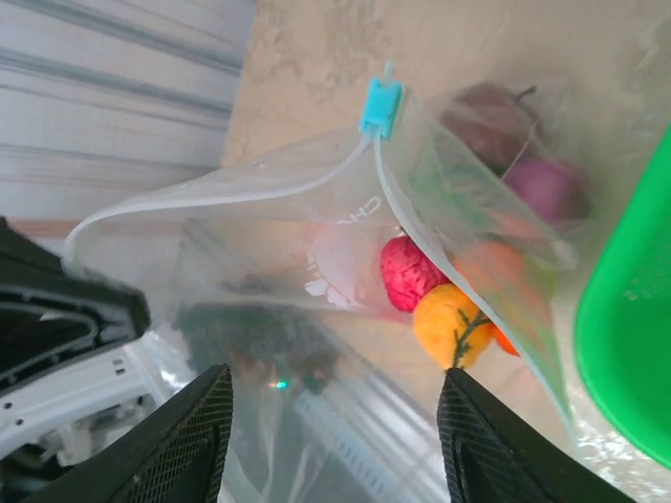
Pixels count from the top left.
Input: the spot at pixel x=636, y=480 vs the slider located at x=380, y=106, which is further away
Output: the spot at pixel x=636, y=480
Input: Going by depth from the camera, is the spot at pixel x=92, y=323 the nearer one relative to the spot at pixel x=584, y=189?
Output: yep
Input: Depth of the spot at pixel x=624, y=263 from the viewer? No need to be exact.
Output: roughly 22 centimeters
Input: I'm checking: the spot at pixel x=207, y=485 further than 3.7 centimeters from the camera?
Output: yep
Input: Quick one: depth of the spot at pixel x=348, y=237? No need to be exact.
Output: roughly 47 centimeters
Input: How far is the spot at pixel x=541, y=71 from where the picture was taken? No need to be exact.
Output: roughly 33 centimeters
